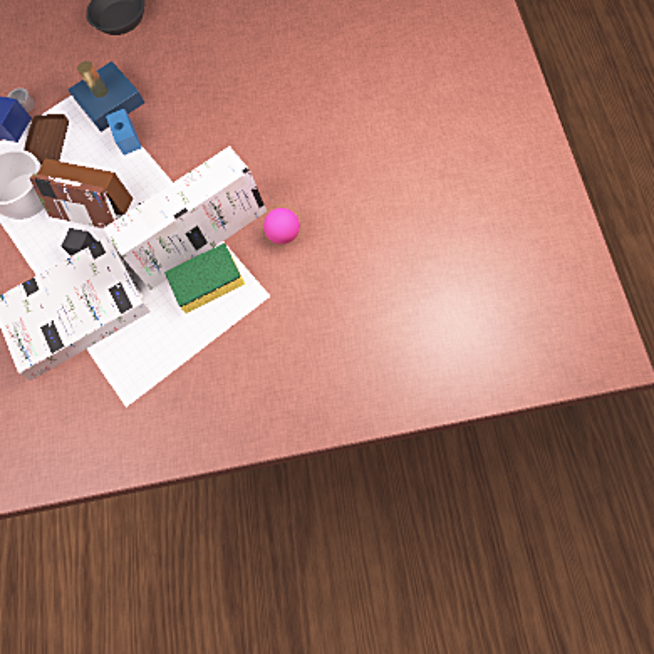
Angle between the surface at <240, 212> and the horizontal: 90°
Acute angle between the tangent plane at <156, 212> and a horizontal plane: 0°
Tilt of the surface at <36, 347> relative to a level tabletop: 0°
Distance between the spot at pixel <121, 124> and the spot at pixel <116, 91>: 8 centimetres
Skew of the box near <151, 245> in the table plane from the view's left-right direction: 35°
